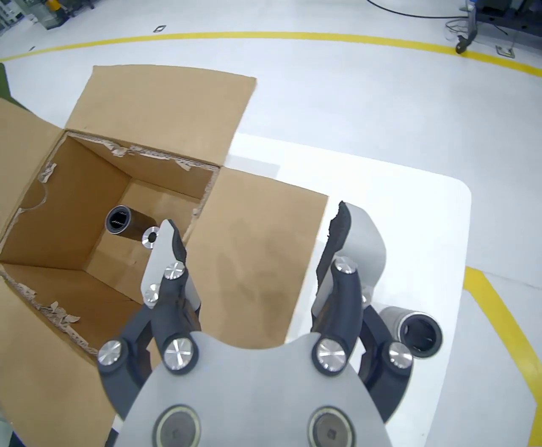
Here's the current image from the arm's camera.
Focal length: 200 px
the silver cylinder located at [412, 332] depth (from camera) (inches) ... 8.7
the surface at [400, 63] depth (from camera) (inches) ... 50.1
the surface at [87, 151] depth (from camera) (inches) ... 13.5
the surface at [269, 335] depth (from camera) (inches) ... 6.3
